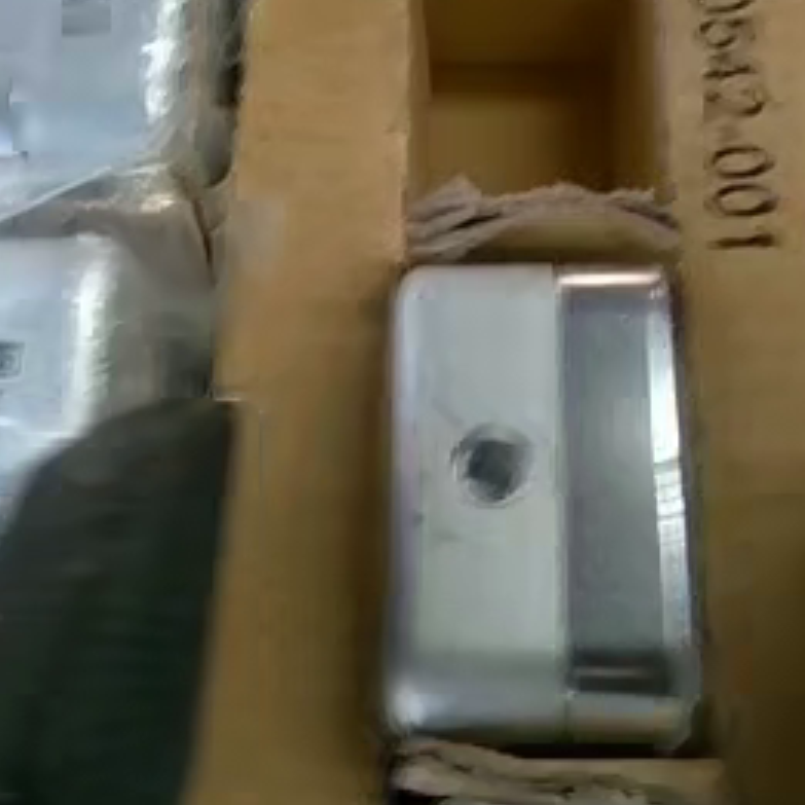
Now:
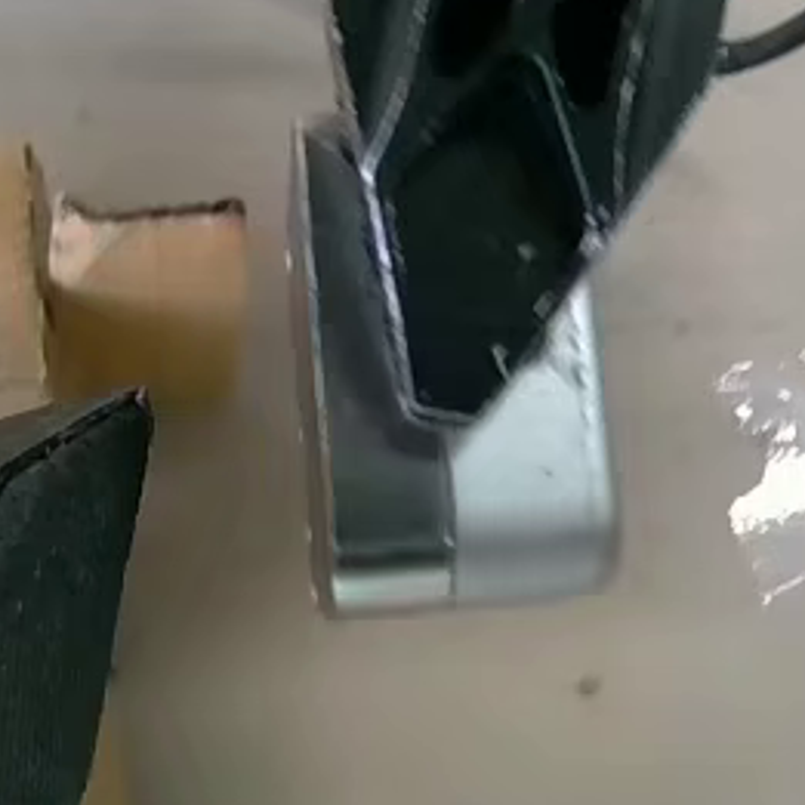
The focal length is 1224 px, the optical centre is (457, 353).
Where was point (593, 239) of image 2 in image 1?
moved
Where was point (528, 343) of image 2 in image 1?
moved
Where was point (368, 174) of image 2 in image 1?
moved
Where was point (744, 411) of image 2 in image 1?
out of view
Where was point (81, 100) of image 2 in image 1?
out of view
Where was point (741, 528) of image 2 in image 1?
out of view
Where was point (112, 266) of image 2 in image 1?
out of view
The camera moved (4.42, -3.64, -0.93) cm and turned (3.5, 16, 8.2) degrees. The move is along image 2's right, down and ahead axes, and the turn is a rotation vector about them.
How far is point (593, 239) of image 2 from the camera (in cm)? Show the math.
Match in image 1: it moved, so can't triangulate
Estimated depth: about 8.5 cm
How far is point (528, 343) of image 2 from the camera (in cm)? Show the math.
Match in image 1: it moved, so can't triangulate
Estimated depth: about 9.0 cm
